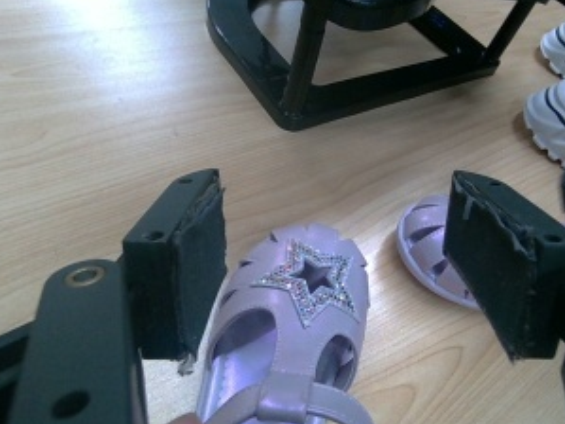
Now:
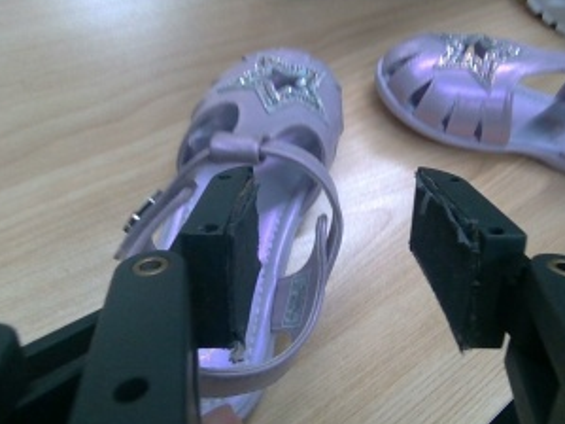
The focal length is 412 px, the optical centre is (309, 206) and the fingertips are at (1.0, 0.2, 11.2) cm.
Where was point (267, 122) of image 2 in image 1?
[305, 341]
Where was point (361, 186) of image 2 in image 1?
[385, 358]
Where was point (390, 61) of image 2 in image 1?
[412, 226]
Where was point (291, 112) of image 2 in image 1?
[326, 321]
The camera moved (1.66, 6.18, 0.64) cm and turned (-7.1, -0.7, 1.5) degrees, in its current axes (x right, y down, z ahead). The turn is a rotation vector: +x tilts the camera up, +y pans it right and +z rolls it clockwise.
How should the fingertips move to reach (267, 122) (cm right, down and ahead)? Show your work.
In image 1: (305, 341)
Lens distortion: small
With the camera's turn undone = (305, 341) rotated by (7.1, 0.7, -1.5) degrees = (313, 286)
Disparity in y = 286 - 122 = 164 px
Pixels from centre = 286 - 206 = 80 px
Depth = (focal length · move down - pixels from centre · move ahead) / disparity = (412 · 6.18 - 80 · 0.64) / 164 = (2546.16 - 51.2) / 164 = 2494.96 / 164 = 15.2 cm
Right of the camera = (x - centre x) · depth / focal length = (267 - 309) · 15.2 / 412 = -1.5 cm
Down from the camera = (y - centre y) · depth / focal length = (122 - 206) · 15.2 / 412 = -3.1 cm
Offset = (right, down, depth) - fingertips = (-1.5, -3.1, 15.2) - (1.0, 0.2, 11.2) = (-2.5, -3.3, 4.0) cm
Between the fingers? no
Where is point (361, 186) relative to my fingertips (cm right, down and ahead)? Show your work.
In image 1: (385, 358)
Lens distortion: small
With the camera's turn undone = (385, 358) rotated by (7.1, 0.7, -1.5) degrees = (391, 301)
Disparity in y = 301 - 186 = 115 px
Pixels from centre = 301 - 206 = 95 px
Depth = (focal length · move down - pixels from centre · move ahead) / disparity = (412 · 6.18 - 95 · 0.64) / 115 = (2546.16 - 60.8) / 115 = 2485.36 / 115 = 21.6 cm
Right of the camera = (x - centre x) · depth / focal length = (361 - 309) · 21.6 / 412 = 2.7 cm
Down from the camera = (y - centre y) · depth / focal length = (186 - 206) · 21.6 / 412 = -1.0 cm
Offset = (right, down, depth) - fingertips = (2.7, -1.0, 21.6) - (1.0, 0.2, 11.2) = (1.7, -1.2, 10.4) cm
Between the fingers? no
